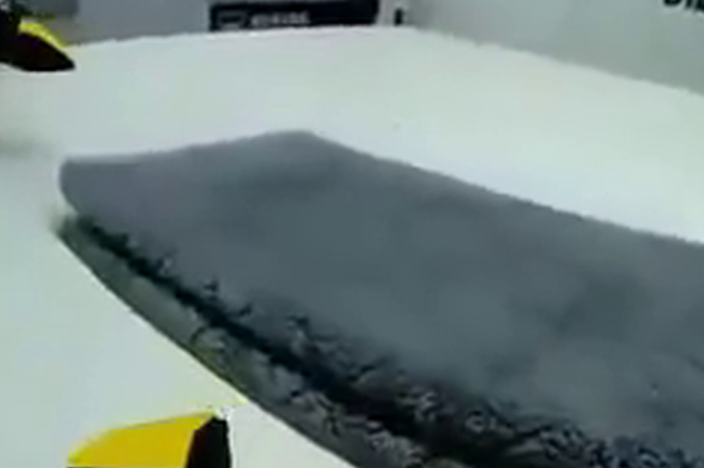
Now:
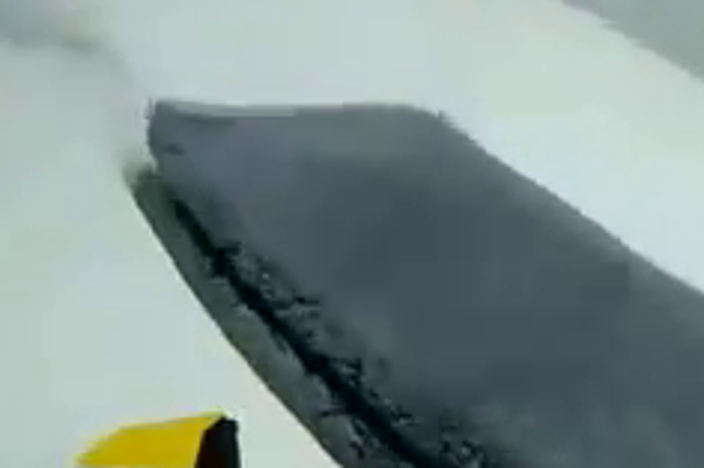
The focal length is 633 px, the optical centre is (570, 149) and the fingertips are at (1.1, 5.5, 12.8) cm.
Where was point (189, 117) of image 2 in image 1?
[93, 168]
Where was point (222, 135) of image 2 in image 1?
[126, 177]
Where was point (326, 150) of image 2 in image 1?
[222, 174]
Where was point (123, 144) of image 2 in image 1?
[46, 203]
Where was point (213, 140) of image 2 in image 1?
[118, 182]
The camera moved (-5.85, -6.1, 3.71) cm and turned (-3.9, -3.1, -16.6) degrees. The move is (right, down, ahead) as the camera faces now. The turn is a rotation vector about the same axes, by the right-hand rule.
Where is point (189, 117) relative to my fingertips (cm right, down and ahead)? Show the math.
Match in image 1: (93, 168)
Lens distortion: too large to triangulate
Depth by eye: about 21.2 cm
Right of the camera: about -14.7 cm
Down from the camera: about -1.2 cm
Offset = (right, down, depth) - fingertips = (-14.7, -1.2, 21.2) - (1.1, 5.5, 12.8) = (-15.8, -6.7, 8.4) cm
Between the fingers? no
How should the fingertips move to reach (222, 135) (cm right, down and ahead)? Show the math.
Match in image 1: (126, 177)
Lens distortion: too large to triangulate
Depth by eye: about 21.7 cm
Right of the camera: about -13.4 cm
Down from the camera: about -0.5 cm
Offset = (right, down, depth) - fingertips = (-13.4, -0.5, 21.7) - (1.1, 5.5, 12.8) = (-14.5, -6.0, 8.9) cm
Between the fingers? no
